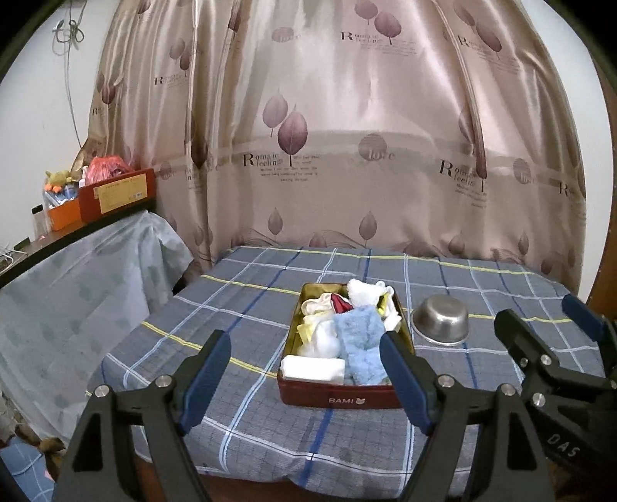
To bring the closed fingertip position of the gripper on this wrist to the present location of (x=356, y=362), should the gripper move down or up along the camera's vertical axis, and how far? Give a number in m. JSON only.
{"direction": "down", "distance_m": 0.086}

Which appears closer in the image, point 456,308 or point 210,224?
point 456,308

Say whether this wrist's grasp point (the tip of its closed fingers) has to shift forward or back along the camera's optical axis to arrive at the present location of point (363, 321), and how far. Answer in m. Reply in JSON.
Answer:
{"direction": "forward", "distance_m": 0.152}

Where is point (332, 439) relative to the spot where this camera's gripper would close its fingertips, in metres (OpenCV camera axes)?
(0.032, 0.159, 0.081)

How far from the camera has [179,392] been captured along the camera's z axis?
0.065 metres

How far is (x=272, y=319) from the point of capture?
42.7cm

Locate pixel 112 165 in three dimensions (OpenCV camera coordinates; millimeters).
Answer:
(-750, -394, 634)

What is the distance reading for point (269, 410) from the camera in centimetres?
25.1

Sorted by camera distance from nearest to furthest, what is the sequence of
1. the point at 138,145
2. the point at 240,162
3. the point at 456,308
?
the point at 456,308 → the point at 240,162 → the point at 138,145

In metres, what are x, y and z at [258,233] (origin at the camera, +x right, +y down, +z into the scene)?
(-0.151, -0.108, 0.781)

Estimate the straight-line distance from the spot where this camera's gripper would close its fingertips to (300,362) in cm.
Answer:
13.7

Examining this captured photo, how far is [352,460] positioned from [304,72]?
0.869m

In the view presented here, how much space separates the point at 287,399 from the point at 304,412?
2.6cm

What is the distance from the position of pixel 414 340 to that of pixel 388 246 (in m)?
0.368

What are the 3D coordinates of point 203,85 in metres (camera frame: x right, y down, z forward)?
(-0.321, -0.577, 0.541)

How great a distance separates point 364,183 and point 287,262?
1.010 feet

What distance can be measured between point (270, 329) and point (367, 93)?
65.3 cm

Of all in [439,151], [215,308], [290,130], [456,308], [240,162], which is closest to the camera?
[456,308]

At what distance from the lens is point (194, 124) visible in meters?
0.592

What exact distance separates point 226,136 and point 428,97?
0.608 m

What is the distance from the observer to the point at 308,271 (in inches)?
23.42

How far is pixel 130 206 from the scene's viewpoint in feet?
2.316

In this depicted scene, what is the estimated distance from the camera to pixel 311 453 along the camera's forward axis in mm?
195

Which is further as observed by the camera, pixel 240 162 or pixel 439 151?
pixel 240 162

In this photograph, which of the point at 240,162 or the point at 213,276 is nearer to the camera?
the point at 213,276

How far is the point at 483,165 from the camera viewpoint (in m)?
0.434

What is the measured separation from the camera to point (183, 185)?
77.4cm
